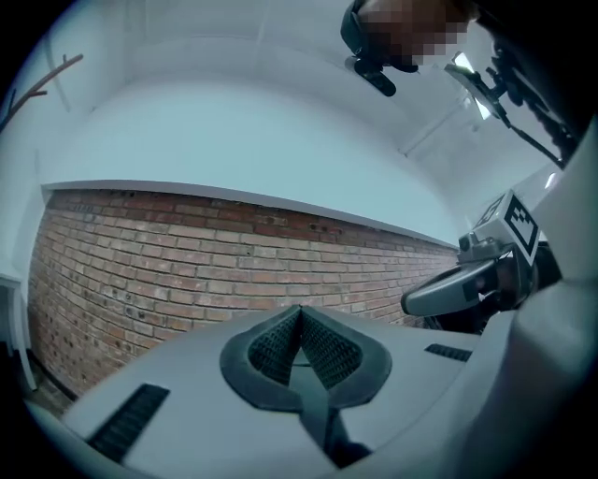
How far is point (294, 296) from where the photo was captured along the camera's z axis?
0.657m

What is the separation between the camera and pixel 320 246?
798 millimetres

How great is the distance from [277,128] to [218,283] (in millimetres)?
1003

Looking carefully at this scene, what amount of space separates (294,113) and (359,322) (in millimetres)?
1421

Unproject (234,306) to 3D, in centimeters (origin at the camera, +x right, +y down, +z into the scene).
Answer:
(-28.5, 29.9, 54.8)

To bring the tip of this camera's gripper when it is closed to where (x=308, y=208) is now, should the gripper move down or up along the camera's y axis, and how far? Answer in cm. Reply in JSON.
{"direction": "up", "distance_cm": 20.8}

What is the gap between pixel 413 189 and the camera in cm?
135.8

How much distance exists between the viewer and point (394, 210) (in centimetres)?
100.7

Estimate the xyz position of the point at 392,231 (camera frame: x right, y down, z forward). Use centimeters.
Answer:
(74.4, -4.8, 101.2)

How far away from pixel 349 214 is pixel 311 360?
795mm

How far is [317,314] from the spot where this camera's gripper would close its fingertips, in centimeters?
1.7

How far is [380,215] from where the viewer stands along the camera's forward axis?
0.899 meters

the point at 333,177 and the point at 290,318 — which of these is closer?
the point at 290,318

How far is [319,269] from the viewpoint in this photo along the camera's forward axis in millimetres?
748

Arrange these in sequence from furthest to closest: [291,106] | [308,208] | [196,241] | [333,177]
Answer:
1. [291,106]
2. [333,177]
3. [308,208]
4. [196,241]

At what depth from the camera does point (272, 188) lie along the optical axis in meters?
0.648

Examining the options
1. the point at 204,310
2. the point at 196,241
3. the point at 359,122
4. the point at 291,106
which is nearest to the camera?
the point at 204,310

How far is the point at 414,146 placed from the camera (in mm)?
1571

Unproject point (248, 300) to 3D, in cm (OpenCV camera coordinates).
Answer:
(-22.9, 28.0, 57.7)

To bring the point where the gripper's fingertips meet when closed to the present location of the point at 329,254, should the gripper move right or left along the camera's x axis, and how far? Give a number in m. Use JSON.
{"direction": "right", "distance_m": 0.163}

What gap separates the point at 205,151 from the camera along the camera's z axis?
581 mm

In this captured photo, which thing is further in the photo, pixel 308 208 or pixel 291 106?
pixel 291 106

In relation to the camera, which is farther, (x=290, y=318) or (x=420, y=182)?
(x=420, y=182)

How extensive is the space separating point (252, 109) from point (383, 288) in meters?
1.609

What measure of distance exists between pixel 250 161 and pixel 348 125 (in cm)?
128.8

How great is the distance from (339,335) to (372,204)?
100.4 cm

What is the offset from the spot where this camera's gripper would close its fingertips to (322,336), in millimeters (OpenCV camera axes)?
(7, 10, -30)
